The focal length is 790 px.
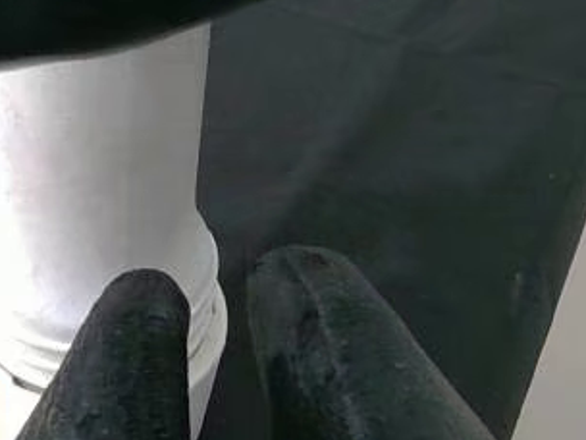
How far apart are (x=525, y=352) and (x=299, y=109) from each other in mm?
147

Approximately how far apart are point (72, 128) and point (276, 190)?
16.6 centimetres

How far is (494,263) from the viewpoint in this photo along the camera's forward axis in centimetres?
29.6

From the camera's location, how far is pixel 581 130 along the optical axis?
38.3cm

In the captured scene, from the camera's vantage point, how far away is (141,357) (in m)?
0.07

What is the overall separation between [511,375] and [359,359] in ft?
0.66

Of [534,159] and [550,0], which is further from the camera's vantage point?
[550,0]

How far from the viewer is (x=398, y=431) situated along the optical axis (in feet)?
0.21

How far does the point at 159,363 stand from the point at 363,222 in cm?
23.0

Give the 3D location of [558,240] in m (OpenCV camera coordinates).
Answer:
(0.099, 0.008, 0.315)

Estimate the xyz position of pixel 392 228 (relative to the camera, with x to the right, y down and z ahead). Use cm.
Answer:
(3.7, 0.3, 30.2)

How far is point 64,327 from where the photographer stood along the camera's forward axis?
0.17m

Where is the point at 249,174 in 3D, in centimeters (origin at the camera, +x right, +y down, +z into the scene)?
(-1.7, -1.8, 31.2)

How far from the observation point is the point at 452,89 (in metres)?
0.39

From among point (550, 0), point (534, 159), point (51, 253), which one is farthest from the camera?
point (550, 0)

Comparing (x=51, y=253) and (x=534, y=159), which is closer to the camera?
(x=51, y=253)

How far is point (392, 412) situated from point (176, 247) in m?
0.12

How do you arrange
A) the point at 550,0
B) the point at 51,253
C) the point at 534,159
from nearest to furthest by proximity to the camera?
the point at 51,253 < the point at 534,159 < the point at 550,0

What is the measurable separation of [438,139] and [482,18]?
0.455 feet

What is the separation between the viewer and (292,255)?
94 millimetres

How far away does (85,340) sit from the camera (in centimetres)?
8.1

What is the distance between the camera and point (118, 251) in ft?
0.55

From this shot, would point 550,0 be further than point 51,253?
Yes
